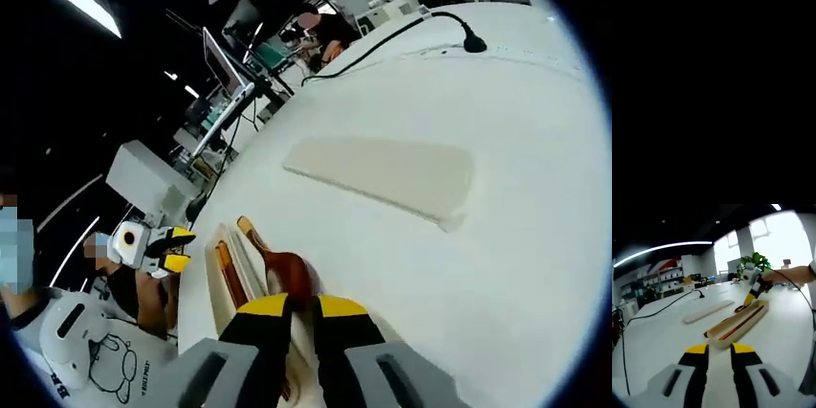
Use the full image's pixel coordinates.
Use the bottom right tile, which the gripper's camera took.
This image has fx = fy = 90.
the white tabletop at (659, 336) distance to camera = 8.9in
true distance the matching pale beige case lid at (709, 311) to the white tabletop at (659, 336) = 8.3in
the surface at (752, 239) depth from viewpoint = 78.3in
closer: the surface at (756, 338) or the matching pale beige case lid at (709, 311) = the surface at (756, 338)
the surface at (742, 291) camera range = 24.4in
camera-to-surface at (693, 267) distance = 190.1in
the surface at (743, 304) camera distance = 12.0in
